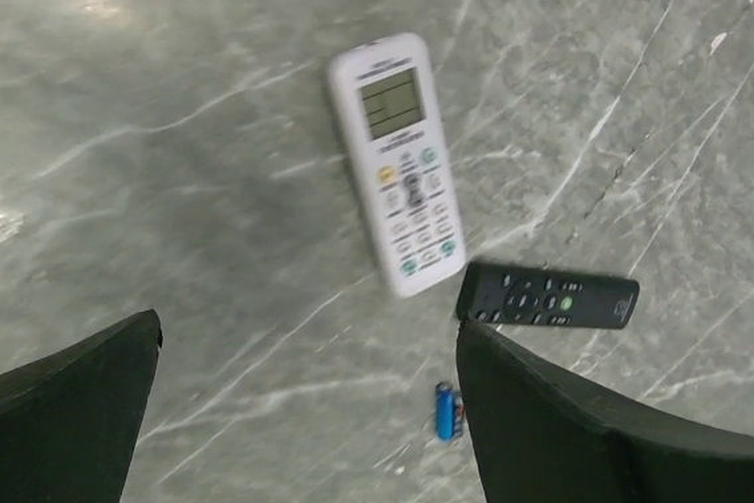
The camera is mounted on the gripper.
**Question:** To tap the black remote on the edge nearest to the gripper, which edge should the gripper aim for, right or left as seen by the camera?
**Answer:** Left.

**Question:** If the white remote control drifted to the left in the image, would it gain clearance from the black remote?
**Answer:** Yes.

